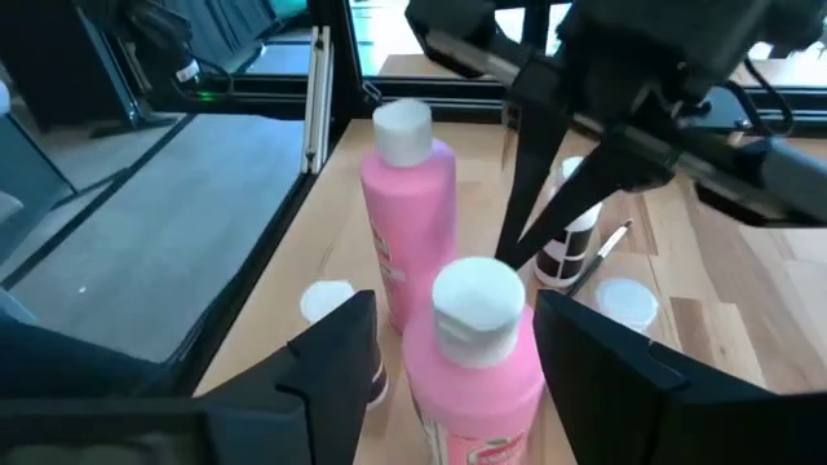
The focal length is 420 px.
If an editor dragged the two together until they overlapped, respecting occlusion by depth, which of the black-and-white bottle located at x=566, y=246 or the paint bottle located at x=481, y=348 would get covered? The black-and-white bottle.
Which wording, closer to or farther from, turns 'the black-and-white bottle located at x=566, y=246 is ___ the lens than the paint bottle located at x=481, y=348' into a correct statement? Farther from.
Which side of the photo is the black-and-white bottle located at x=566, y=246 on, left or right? Right.
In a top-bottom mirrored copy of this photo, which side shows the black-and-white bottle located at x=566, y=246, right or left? Right.
